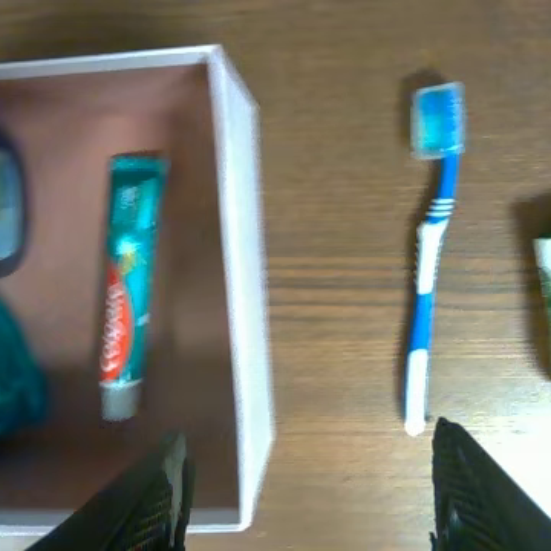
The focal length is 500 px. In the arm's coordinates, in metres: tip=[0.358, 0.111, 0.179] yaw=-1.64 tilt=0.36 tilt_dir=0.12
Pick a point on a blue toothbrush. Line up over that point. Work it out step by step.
Blue toothbrush: pixel (438, 100)
Spot straight below the gripper: (314, 310)
Error right in the picture ≈ 0.063 m
Error up in the picture ≈ 0.113 m
Picture right, in the arm's axes = (cos(yaw), sin(yaw)) = (cos(-1.64), sin(-1.64)) = (-0.069, -0.998)
Picture up, in the arm's axes = (-sin(yaw), cos(yaw)) = (0.998, -0.069)
Move = error right * picture right + error up * picture up = 0.063 * (-0.069, -0.998) + 0.113 * (0.998, -0.069) = (0.108, -0.071) m
New position = tip + move = (0.358, 0.111) + (0.108, -0.071) = (0.466, 0.040) m
Length of the move = sqrt(0.108^2 + (-0.071)^2) = 0.129 m
Lined up already (within 0.02 m)? 0.129 >= 0.02, so no
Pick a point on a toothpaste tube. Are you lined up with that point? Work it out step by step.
Toothpaste tube: pixel (135, 173)
Spot straight below the gripper: (314, 310)
Error right in the picture ≈ -0.099 m
Error up in the picture ≈ 0.076 m
Picture right, in the arm's axes = (cos(yaw), sin(yaw)) = (cos(-1.64), sin(-1.64)) = (-0.069, -0.998)
Picture up, in the arm's axes = (-sin(yaw), cos(yaw)) = (0.998, -0.069)
Move = error right * picture right + error up * picture up = -0.099 * (-0.069, -0.998) + 0.076 * (0.998, -0.069) = (0.083, 0.094) m
New position = tip + move = (0.358, 0.111) + (0.083, 0.094) = (0.441, 0.205) m
Length of the move = sqrt(0.083^2 + 0.094^2) = 0.125 m
Lined up (within 0.02 m)? 0.125 >= 0.02, so no
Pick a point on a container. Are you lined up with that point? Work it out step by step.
Container: pixel (84, 109)
Spot straight below the gripper: (314, 310)
Error right in the picture ≈ -0.119 m
Error up in the picture ≈ 0.108 m
Picture right, in the arm's axes = (cos(yaw), sin(yaw)) = (cos(-1.64), sin(-1.64)) = (-0.069, -0.998)
Picture up, in the arm's axes = (-sin(yaw), cos(yaw)) = (0.998, -0.069)
Move = error right * picture right + error up * picture up = -0.119 * (-0.069, -0.998) + 0.108 * (0.998, -0.069) = (0.116, 0.111) m
New position = tip + move = (0.358, 0.111) + (0.116, 0.111) = (0.474, 0.222) m
Length of the move = sqrt(0.116^2 + 0.111^2) = 0.161 m
Lined up (within 0.02 m)? 0.161 >= 0.02, so no
